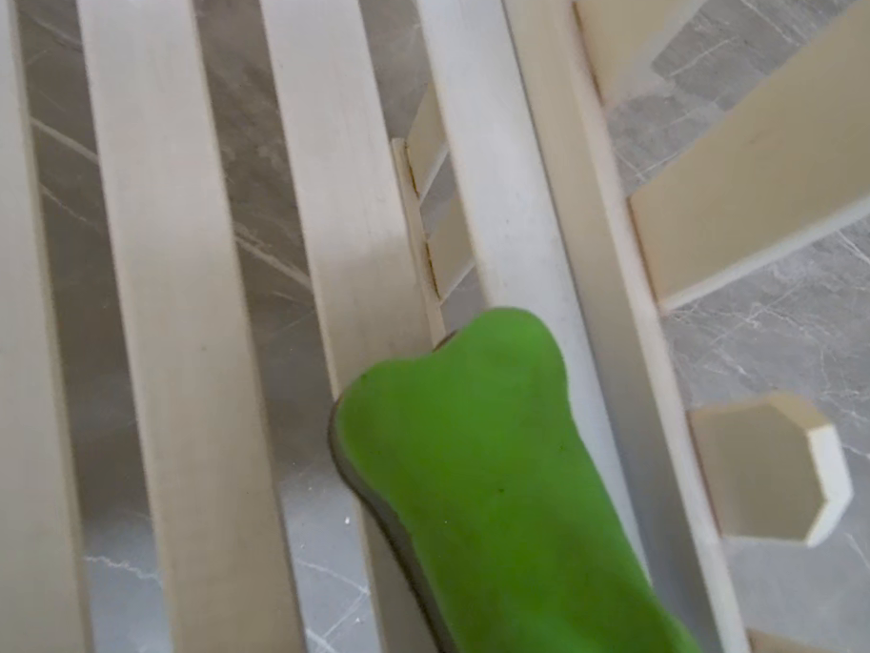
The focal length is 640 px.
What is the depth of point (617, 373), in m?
0.119
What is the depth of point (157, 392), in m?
0.105
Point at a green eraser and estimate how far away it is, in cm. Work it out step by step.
Position in the image: (460, 452)
Edge pixels: (430, 624), (624, 534)
Span in the image = sqrt((624 - 430)^2 + (624 - 534)^2) = 214 px
Actual span ≈ 3.3 cm
Distance from the camera = focal length * actual span / span in the image = 640 * 3.3 / 214 = 9.9 cm
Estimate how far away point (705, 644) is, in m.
0.110
